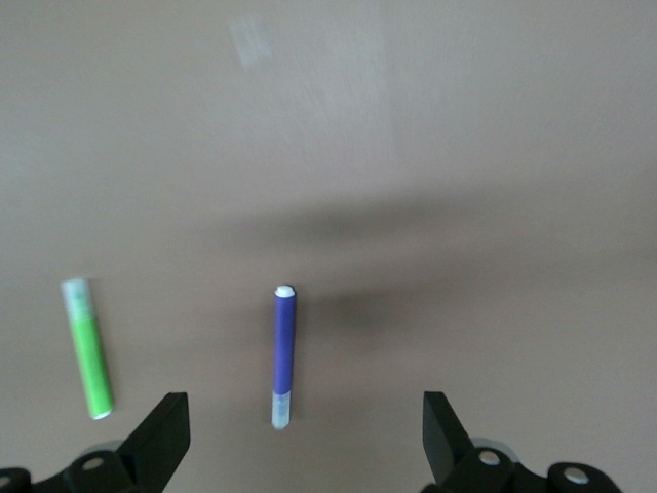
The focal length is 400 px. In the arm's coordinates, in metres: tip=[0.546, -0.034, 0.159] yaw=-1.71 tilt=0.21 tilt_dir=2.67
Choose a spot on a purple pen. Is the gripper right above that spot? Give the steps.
Purple pen: at (285, 297)
Going straight down, the gripper lands at: (332, 272)
Gap right in the picture: about -0.037 m
Gap up in the picture: about -0.019 m
Picture right, in the arm's axes = (cos(yaw), sin(yaw)) = (cos(-1.71), sin(-1.71)) = (-0.139, -0.990)
Picture up, in the arm's axes = (-sin(yaw), cos(yaw)) = (0.990, -0.139)
Move = gap right * picture right + gap up * picture up = -0.037 * (-0.139, -0.990) + (-0.019) * (0.990, -0.139) = (-0.014, 0.039) m
Goal = tip + move = (0.546, -0.034) + (-0.014, 0.039) = (0.532, 0.005) m
Length of the move = sqrt((-0.014)^2 + 0.039^2) = 0.041 m
Lined up (within 0.02 m)? 0.041 >= 0.02, so no
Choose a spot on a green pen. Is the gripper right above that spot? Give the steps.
Green pen: at (76, 290)
Going straight down, the gripper lands at: (332, 272)
Gap right in the picture: about -0.214 m
Gap up in the picture: about -0.014 m
Picture right, in the arm's axes = (cos(yaw), sin(yaw)) = (cos(-1.71), sin(-1.71)) = (-0.139, -0.990)
Picture up, in the arm's axes = (-sin(yaw), cos(yaw)) = (0.990, -0.139)
Move = gap right * picture right + gap up * picture up = -0.214 * (-0.139, -0.990) + (-0.014) * (0.990, -0.139) = (0.016, 0.214) m
Goal = tip + move = (0.546, -0.034) + (0.016, 0.214) = (0.562, 0.180) m
Length of the move = sqrt(0.016^2 + 0.214^2) = 0.215 m
Lined up (within 0.02 m)? 0.215 >= 0.02, so no
